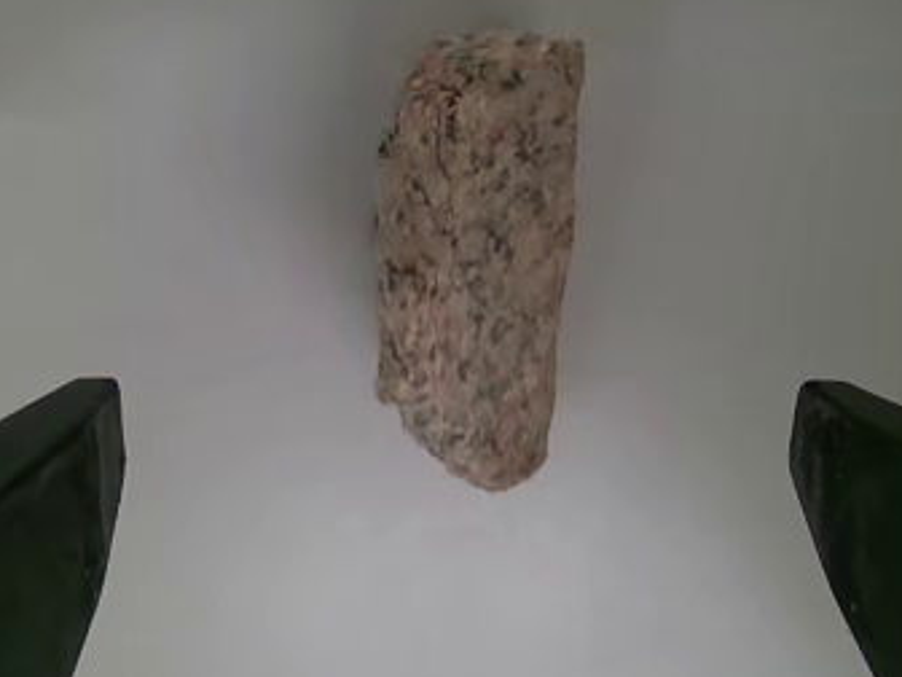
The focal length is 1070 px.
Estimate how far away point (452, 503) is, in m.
0.177
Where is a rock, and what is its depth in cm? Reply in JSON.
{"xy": [476, 159], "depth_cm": 12.8}
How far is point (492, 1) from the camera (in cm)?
15.8
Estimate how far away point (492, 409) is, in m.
0.142
